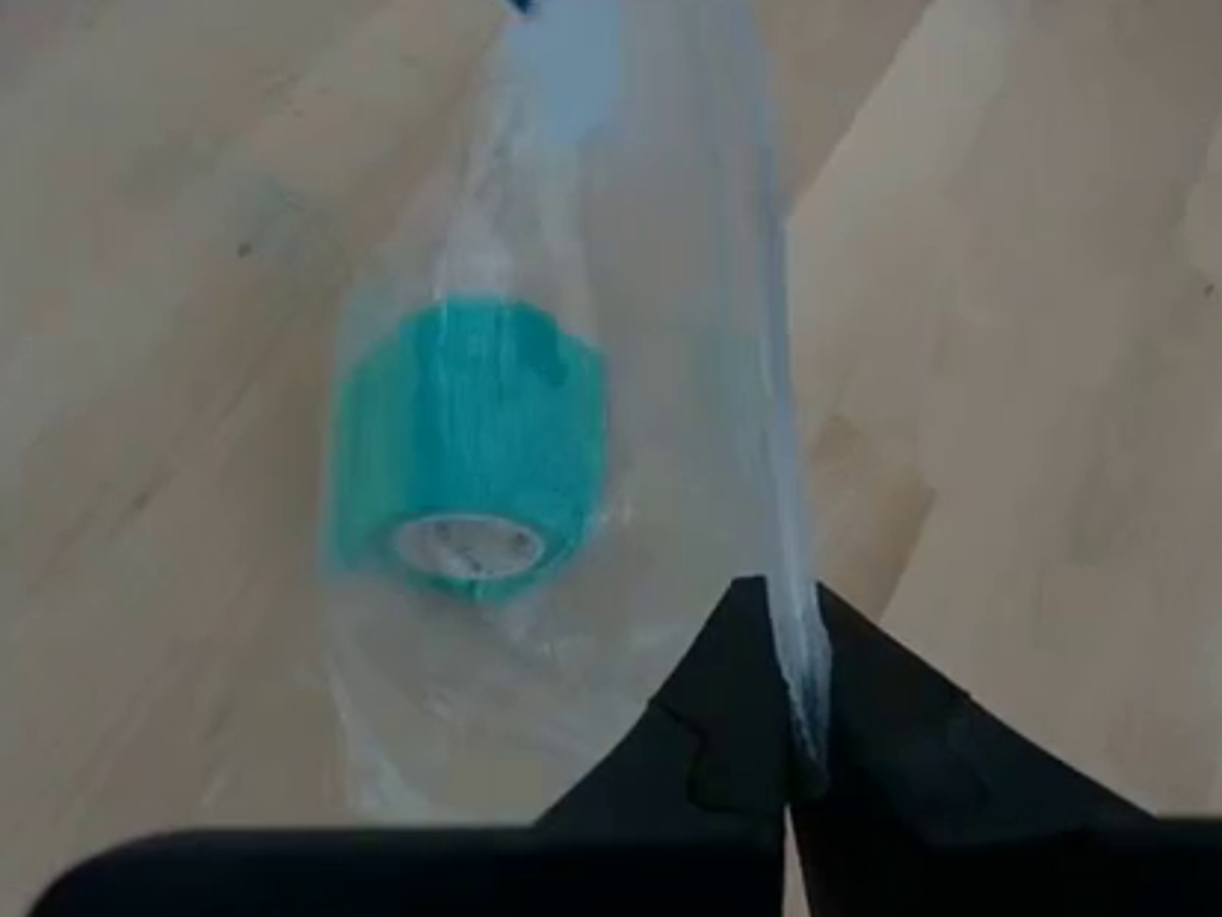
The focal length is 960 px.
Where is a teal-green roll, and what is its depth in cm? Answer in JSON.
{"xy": [468, 397], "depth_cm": 20.0}
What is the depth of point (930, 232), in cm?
32.0
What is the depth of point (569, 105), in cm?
26.4
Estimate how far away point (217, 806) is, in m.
0.201
